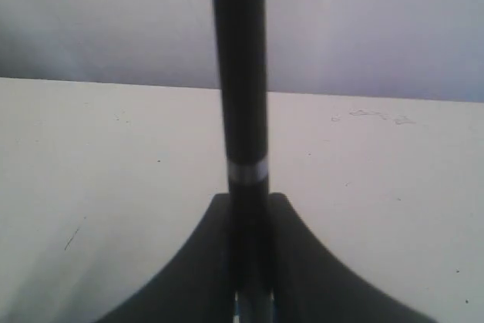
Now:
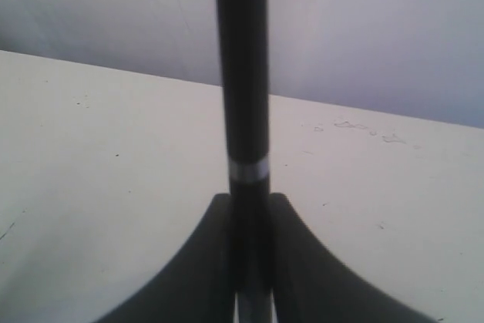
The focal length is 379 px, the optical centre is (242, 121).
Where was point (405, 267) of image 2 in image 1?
[424, 232]
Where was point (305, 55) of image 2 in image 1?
[317, 53]
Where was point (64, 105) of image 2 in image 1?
[105, 123]
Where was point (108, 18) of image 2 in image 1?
[133, 40]
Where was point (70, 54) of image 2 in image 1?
[101, 75]
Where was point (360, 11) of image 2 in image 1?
[362, 8]
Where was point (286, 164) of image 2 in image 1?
[309, 154]
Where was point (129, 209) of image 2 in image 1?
[175, 206]
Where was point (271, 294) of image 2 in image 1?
on the gripper
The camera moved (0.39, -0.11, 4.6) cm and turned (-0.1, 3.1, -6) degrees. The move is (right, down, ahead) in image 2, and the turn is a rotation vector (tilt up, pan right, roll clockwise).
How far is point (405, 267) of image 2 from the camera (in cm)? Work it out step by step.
Match in image 1: (424, 232)
Lens distortion: small
Without the rotation = (424, 232) rotated by (0.1, -3.1, 6) degrees = (387, 246)
Parallax in y = 246 − 267 = -21 px
Pixels from centre = 246 − 121 = 125 px
Depth = (focal length × move down − pixels from centre × move ahead) ÷ parallax = (379 × (-0.11) − 125 × 4.6) ÷ (-21) = (-41.69 − 575) ÷ (-21) = -616.69 ÷ (-21) = 29.4 cm
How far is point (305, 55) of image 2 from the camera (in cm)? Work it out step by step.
Match in image 1: (317, 53)
Lens distortion: small
Without the rotation = (317, 53) rotated by (0.1, -3.1, 6) degrees = (303, 60)
Parallax in y = 60 − 55 = 5 px, too small to triangulate
Estimated depth ≈ 46.8 cm
